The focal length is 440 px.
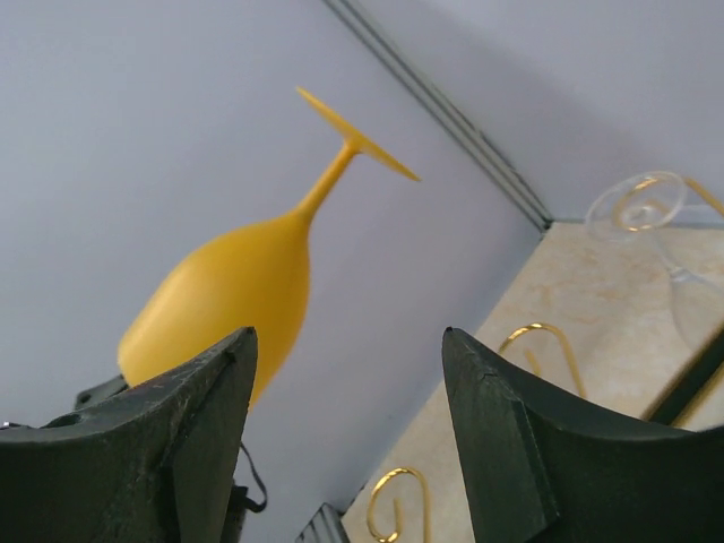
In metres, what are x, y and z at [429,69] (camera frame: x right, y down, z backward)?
(0.118, -0.360, -0.772)

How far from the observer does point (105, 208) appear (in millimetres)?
676

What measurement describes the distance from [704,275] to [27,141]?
0.949 meters

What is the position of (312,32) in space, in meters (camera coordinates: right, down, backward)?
(-0.082, -0.407, -0.738)

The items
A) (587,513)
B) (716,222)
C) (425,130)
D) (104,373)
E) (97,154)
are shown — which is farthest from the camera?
(425,130)

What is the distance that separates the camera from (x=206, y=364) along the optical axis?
0.344ft

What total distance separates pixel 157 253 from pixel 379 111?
45.3cm

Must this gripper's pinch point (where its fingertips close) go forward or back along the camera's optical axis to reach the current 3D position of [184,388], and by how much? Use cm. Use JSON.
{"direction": "back", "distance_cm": 5.9}

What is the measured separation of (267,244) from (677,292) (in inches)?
22.92

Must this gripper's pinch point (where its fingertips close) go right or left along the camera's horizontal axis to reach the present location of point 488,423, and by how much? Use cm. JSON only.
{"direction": "right", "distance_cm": 3.2}

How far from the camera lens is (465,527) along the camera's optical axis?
608 mm

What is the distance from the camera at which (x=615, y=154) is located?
25.86 inches

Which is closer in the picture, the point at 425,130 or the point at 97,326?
the point at 97,326

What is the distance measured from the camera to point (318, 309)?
32.26 inches

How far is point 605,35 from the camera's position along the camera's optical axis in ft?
1.657

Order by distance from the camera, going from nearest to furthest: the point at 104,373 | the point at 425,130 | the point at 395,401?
the point at 104,373, the point at 425,130, the point at 395,401

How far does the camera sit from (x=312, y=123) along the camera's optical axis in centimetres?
76.1

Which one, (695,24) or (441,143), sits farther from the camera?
(441,143)

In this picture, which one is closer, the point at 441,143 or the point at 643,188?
the point at 643,188

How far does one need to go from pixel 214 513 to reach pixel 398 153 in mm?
778

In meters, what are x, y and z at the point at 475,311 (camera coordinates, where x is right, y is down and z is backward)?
(0.238, 0.076, -0.927)

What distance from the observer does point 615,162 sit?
67.1cm

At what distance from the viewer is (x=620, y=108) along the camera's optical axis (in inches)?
22.83

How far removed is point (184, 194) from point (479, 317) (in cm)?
59.6

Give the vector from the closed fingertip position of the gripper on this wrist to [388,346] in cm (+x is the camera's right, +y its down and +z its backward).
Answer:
(5.6, 12.1, -72.8)

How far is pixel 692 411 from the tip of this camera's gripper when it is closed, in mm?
513

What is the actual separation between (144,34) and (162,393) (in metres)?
0.746
